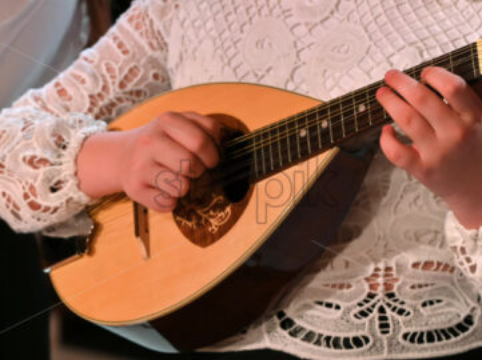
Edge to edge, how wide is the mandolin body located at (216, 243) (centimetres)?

About 22.5 centimetres.

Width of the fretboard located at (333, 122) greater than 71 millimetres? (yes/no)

No.

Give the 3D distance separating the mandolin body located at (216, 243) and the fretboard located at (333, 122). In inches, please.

About 6.3 inches.

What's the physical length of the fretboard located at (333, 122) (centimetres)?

About 22.3 centimetres.

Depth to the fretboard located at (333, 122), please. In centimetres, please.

About 59.5 centimetres.

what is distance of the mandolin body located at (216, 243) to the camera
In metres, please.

About 0.664 metres.

